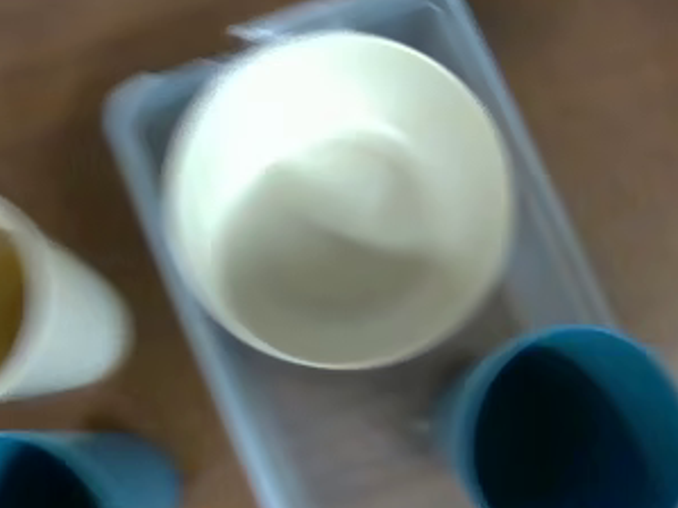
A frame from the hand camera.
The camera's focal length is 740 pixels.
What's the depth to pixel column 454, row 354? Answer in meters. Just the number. 0.446
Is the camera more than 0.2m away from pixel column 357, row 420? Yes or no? yes
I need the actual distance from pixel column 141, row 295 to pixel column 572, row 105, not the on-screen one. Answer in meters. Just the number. 0.296
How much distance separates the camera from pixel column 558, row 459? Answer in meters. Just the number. 0.412
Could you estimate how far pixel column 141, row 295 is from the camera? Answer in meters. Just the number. 0.449
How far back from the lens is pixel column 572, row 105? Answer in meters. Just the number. 0.474
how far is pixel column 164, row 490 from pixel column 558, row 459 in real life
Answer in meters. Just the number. 0.221
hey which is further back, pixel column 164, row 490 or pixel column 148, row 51 pixel column 148, row 51
